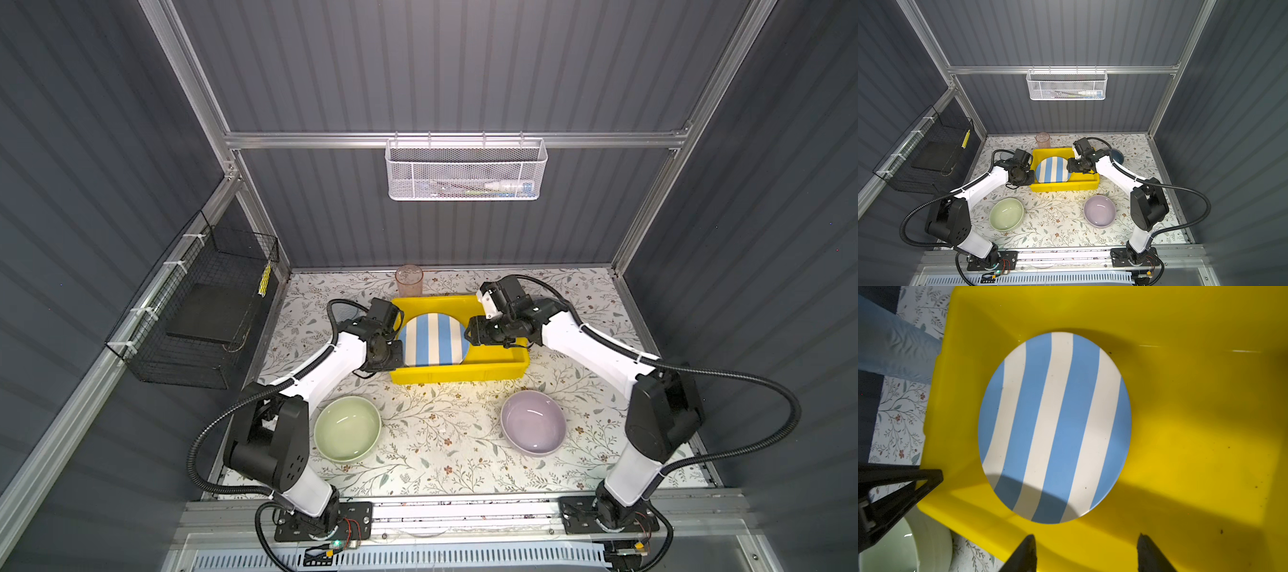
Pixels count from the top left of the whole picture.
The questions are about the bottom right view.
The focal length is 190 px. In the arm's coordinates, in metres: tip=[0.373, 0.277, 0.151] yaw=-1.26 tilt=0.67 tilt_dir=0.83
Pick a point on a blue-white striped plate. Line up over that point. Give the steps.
Blue-white striped plate: at (1056, 426)
Where the gripper would land: (1127, 496)
Offset right in the picture: about -0.074 m
Offset up in the picture: about 0.075 m
Picture right, in the arm's axes = (cos(yaw), sin(yaw)) = (cos(-1.26), sin(-1.26)) = (0.306, -0.952)
Picture up, in the arm's axes = (-sin(yaw), cos(yaw)) = (0.952, 0.306)
Move = offset right * picture right + offset up * picture up = -0.074 * (0.306, -0.952) + 0.075 * (0.952, 0.306) = (0.049, 0.093) m
New position = tip + move = (0.373, 0.277) + (0.049, 0.093) = (0.422, 0.370) m
Length of the move = sqrt(0.049^2 + 0.093^2) = 0.105 m
Lined up already (within 0.02 m)? 0.105 >= 0.02, so no
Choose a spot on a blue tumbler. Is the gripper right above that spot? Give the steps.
Blue tumbler: at (882, 348)
Where the gripper would land: (1127, 496)
Offset right in the picture: about -0.272 m
Offset up in the picture: about 0.167 m
Picture right, in the arm's axes = (cos(yaw), sin(yaw)) = (cos(-1.26), sin(-1.26)) = (0.306, -0.952)
Picture up, in the arm's axes = (-sin(yaw), cos(yaw)) = (0.952, 0.306)
Move = offset right * picture right + offset up * picture up = -0.272 * (0.306, -0.952) + 0.167 * (0.952, 0.306) = (0.076, 0.310) m
New position = tip + move = (0.373, 0.277) + (0.076, 0.310) = (0.449, 0.587) m
Length of the move = sqrt(0.076^2 + 0.310^2) = 0.319 m
Lined up (within 0.02 m)? 0.319 >= 0.02, so no
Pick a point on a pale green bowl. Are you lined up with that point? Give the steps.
Pale green bowl: at (902, 564)
Where the gripper would land: (1127, 496)
Offset right in the picture: about -0.401 m
Offset up in the picture: about -0.135 m
Picture right, in the arm's axes = (cos(yaw), sin(yaw)) = (cos(-1.26), sin(-1.26)) = (0.306, -0.952)
Picture up, in the arm's axes = (-sin(yaw), cos(yaw)) = (0.952, 0.306)
Move = offset right * picture right + offset up * picture up = -0.401 * (0.306, -0.952) + (-0.135) * (0.952, 0.306) = (-0.251, 0.340) m
New position = tip + move = (0.373, 0.277) + (-0.251, 0.340) = (0.122, 0.617) m
Length of the move = sqrt((-0.251)^2 + 0.340^2) = 0.423 m
Lined up (within 0.02 m)? 0.423 >= 0.02, so no
